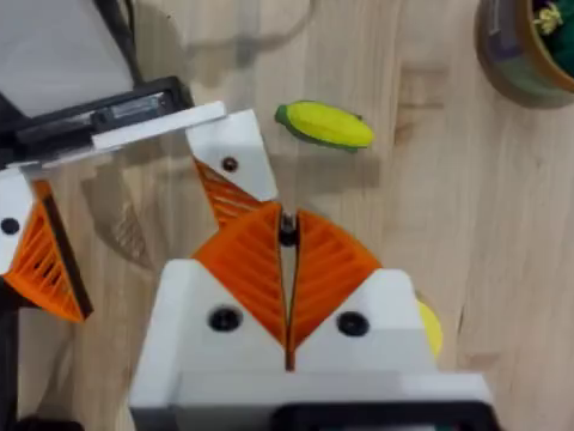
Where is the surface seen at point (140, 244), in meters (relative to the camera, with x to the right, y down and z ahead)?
(-0.145, 0.029, 0.431)

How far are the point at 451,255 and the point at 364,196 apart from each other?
4.26 inches

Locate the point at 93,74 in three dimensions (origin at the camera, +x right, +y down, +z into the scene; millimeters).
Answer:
(-95, -69, 212)

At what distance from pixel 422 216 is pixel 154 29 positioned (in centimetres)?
31.7

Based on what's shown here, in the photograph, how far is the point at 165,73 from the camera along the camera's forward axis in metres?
0.41

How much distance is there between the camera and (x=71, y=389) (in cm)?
44.6

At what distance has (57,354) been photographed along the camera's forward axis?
441 mm

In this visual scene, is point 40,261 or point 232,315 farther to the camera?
point 40,261

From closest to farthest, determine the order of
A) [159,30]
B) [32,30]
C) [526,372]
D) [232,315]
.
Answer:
[232,315] → [32,30] → [159,30] → [526,372]

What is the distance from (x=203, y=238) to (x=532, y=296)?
0.34 metres

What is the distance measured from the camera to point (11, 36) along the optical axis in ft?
0.58

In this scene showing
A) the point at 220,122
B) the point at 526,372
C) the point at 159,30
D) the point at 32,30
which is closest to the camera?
the point at 32,30

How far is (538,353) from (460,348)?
3.27 inches

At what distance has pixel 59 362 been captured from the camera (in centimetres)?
44.2

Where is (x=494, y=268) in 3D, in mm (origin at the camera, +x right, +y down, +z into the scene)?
(211, 54, 451)

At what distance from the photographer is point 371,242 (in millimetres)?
442

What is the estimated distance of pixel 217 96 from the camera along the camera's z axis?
417 millimetres

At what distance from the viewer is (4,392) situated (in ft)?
4.40

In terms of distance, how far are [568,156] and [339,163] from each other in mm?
230

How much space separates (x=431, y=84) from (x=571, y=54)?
4.48 inches

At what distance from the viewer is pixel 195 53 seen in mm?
412

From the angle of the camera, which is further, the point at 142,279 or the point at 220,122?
the point at 142,279

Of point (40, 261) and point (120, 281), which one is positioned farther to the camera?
point (120, 281)
